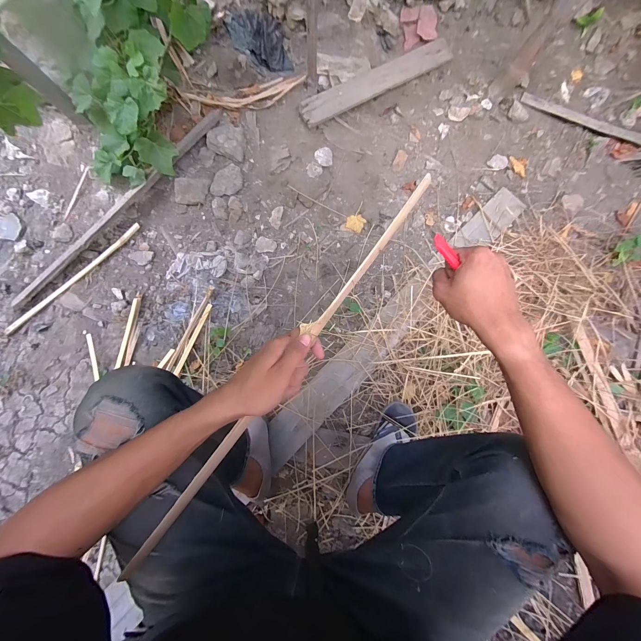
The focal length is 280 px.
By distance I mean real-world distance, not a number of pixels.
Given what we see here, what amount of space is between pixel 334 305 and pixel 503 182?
99.4 cm

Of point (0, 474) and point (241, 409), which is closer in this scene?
point (241, 409)

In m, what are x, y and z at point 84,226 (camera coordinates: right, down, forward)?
(-0.788, -0.312, 0.926)

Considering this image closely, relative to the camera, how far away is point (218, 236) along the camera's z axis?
0.938m

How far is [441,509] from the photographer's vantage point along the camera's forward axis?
36.8 cm

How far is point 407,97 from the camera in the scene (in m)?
0.974

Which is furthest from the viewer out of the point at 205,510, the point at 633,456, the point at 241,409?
the point at 633,456

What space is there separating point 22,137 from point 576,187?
6.180 feet

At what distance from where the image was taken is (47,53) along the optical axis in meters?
0.914

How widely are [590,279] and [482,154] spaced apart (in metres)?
0.543

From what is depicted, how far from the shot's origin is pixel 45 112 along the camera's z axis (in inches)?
35.51

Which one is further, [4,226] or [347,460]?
[4,226]

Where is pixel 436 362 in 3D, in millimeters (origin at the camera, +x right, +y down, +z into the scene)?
(344, 124, 826)

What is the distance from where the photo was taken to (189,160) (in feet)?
3.053

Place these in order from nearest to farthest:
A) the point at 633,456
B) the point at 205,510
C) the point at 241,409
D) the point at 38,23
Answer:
the point at 241,409
the point at 205,510
the point at 633,456
the point at 38,23

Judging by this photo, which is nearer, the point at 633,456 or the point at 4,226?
the point at 633,456

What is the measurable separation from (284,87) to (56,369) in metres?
1.155

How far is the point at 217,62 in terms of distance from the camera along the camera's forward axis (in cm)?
95.0

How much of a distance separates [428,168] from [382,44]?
0.466m

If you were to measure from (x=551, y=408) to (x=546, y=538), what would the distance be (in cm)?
14.4

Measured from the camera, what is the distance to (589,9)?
0.978m

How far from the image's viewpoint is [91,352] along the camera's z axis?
808mm

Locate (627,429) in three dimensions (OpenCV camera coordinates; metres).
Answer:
(0.788, 0.278, 0.713)
